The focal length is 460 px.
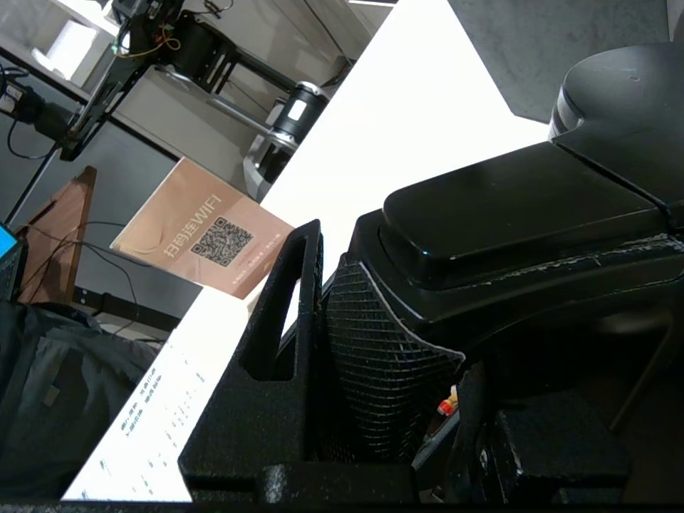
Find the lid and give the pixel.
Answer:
(682,107)

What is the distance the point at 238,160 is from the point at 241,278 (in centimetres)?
140.3

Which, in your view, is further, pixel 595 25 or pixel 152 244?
pixel 152 244

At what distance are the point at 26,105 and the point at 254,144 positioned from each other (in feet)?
2.68

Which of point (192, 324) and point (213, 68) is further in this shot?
point (213, 68)

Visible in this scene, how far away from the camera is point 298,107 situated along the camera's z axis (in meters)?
1.28

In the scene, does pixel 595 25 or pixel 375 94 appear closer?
pixel 595 25

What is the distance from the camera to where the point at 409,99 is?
1.625 ft

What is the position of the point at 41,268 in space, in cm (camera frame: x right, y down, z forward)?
(-70.2, 2.9, 107.0)

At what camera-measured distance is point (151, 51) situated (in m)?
1.11

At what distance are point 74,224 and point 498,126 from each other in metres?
0.98

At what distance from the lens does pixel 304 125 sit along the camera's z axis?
50.28 inches

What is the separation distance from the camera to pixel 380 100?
52.0 cm

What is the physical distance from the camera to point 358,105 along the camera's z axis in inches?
21.18

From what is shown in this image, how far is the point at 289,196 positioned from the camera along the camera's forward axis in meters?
0.56

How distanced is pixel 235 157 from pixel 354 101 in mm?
1324

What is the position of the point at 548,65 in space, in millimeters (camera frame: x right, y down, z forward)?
(135, -124, 301)

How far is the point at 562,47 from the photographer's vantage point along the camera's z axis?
27.9cm
